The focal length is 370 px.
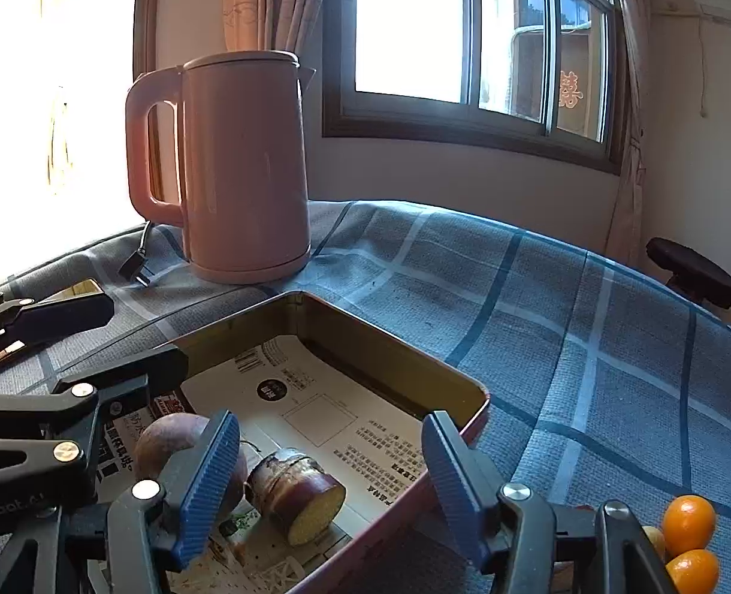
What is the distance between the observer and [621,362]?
25.5cm

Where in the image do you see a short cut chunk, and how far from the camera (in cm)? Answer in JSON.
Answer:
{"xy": [295, 498], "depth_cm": 11.6}

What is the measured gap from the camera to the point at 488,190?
55.46 inches

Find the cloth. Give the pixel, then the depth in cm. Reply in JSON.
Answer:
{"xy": [593, 340], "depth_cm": 27.4}

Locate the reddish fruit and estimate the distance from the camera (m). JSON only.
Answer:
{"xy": [171, 438], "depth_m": 0.112}

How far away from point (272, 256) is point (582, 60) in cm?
215.1

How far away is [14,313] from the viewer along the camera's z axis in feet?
0.35

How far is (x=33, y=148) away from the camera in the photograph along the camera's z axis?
2.474ft

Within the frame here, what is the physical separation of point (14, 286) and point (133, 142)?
210 millimetres

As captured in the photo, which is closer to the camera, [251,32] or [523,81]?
[251,32]

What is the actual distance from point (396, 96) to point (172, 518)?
1.30m

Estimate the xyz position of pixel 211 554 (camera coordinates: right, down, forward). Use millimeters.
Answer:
(-64, 112, 121)

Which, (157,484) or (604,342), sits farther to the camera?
(604,342)

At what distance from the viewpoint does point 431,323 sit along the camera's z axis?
0.999 feet

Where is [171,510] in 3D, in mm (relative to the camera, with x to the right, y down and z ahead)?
(-41, 46, 61)

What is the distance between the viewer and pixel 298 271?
382 mm

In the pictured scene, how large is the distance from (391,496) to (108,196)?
1.20m

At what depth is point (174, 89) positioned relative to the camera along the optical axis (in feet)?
0.91

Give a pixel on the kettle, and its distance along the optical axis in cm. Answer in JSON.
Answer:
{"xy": [239, 165], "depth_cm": 31.6}

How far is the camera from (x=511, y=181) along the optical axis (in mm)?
1442

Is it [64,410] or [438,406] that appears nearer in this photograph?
[64,410]
